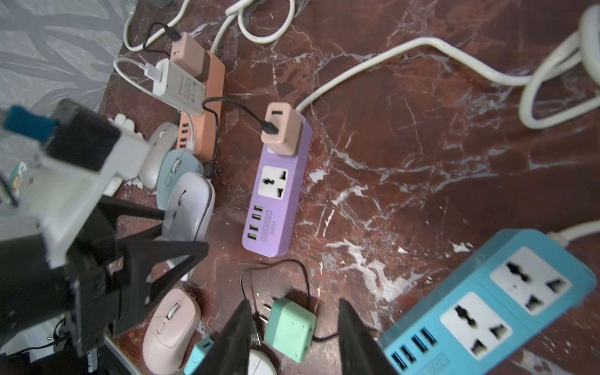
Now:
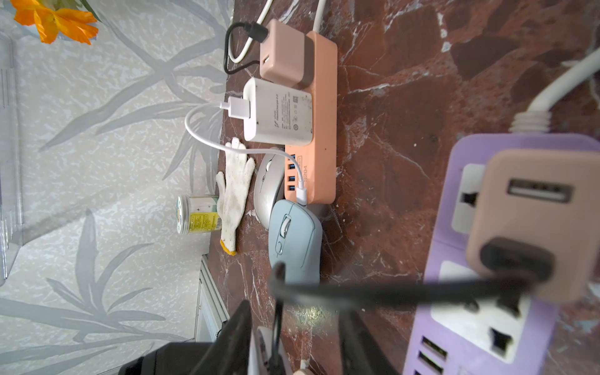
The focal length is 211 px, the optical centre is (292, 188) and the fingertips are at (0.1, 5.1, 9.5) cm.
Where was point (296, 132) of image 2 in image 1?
[193, 104]
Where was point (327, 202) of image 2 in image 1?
[209, 159]
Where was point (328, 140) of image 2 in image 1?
[214, 117]
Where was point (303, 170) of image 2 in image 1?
[194, 131]
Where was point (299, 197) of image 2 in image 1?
[189, 148]
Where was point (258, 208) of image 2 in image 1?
[143, 175]
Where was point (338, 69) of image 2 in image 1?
[224, 79]
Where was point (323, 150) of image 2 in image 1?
[210, 123]
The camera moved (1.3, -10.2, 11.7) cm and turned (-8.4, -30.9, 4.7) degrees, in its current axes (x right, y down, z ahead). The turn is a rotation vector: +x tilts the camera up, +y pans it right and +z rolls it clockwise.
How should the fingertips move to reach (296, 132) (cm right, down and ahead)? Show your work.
Match in image 1: (193, 104)
Lens distortion: small, but non-square pixels can throw off triangulation
Depth ≈ 19.1 cm
Right of the camera ≈ 0.3 cm
Down from the camera ≈ -4.7 cm
Offset = (right, down, depth) - fingertips = (0.3, -4.7, 19.1) - (0.1, 5.1, 9.5) = (0.2, -9.8, 9.6) cm
If I closed now, would that point be between the fingertips? no
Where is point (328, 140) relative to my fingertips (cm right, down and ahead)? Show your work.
Match in image 1: (214, 117)
Lens distortion: small, but non-square pixels can throw off triangulation
Depth ≈ 21.1 cm
Right of the camera ≈ 3.5 cm
Down from the camera ≈ -4.5 cm
Offset = (right, down, depth) - fingertips = (3.5, -4.5, 21.1) - (0.1, 5.1, 9.5) = (3.4, -9.6, 11.6) cm
If I closed now, would that point be between the fingertips? no
